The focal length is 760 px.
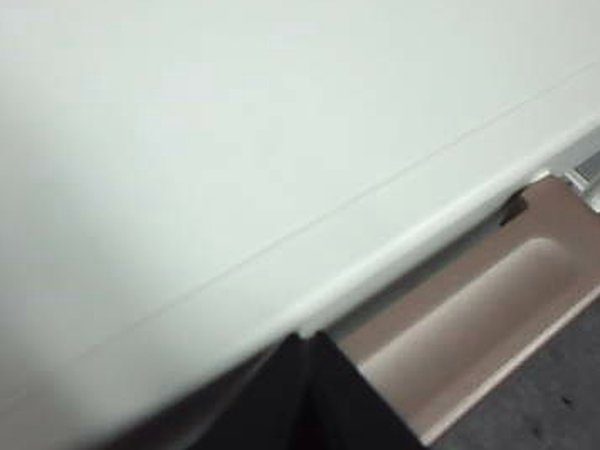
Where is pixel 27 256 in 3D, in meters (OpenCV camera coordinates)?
(-0.042, 0.005, 0.119)

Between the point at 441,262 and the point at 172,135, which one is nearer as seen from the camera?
the point at 172,135

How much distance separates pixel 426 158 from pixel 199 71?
0.154ft

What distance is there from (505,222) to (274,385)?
0.086 meters

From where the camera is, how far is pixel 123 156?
5.20 inches

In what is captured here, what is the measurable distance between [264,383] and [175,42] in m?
0.075

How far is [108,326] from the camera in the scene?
0.116 meters

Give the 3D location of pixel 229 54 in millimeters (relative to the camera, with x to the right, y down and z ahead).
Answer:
(-14, -34, 150)

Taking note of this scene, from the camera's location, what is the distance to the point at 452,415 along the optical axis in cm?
13.5

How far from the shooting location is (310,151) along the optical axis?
0.141 meters

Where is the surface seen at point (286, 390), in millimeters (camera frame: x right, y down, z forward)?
(-2, 22, 102)

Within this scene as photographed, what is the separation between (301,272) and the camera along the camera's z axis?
127 mm

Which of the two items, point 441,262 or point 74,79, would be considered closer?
point 74,79

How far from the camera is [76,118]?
0.134 metres

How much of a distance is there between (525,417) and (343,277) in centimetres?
25.8

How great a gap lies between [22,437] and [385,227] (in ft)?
0.219

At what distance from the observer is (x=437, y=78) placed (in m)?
0.160

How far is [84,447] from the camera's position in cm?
10.8

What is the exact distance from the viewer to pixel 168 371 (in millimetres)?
115

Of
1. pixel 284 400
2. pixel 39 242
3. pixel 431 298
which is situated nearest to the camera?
pixel 284 400

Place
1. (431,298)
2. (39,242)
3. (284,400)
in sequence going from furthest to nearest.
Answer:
(431,298), (39,242), (284,400)

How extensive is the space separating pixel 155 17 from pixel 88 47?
1.6 centimetres
